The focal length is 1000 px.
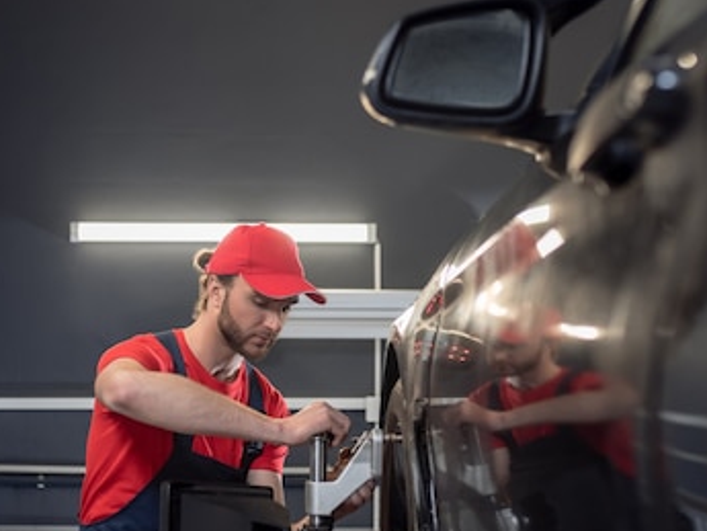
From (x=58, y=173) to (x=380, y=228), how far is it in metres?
1.48

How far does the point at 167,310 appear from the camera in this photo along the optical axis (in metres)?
4.50

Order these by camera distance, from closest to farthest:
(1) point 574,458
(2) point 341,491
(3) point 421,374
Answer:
1. (1) point 574,458
2. (3) point 421,374
3. (2) point 341,491

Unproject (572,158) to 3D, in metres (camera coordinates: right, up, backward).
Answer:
(0.19, 0.09, -0.87)

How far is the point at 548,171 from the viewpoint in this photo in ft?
3.17

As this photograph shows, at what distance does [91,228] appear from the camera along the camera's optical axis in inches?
173

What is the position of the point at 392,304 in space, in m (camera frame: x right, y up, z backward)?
(0.15, -0.15, -3.73)

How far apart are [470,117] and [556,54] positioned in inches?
154

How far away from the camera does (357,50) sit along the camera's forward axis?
4.65 meters

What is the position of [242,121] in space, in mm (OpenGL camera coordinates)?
(-505, 654, -4610)

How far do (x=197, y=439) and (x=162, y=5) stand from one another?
271 centimetres

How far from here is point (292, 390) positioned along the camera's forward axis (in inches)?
175

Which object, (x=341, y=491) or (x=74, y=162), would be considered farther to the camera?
(x=74, y=162)

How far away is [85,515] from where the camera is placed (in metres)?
2.49

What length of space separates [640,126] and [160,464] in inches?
78.0

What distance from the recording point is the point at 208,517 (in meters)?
2.05

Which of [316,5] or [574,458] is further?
[316,5]

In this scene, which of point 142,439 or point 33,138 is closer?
point 142,439

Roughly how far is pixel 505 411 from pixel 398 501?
1184 mm

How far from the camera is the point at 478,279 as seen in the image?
129 cm

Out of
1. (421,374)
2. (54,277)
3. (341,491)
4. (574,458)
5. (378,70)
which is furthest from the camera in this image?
(54,277)

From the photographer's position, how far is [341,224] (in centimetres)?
449

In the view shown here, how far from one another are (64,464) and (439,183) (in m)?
2.10
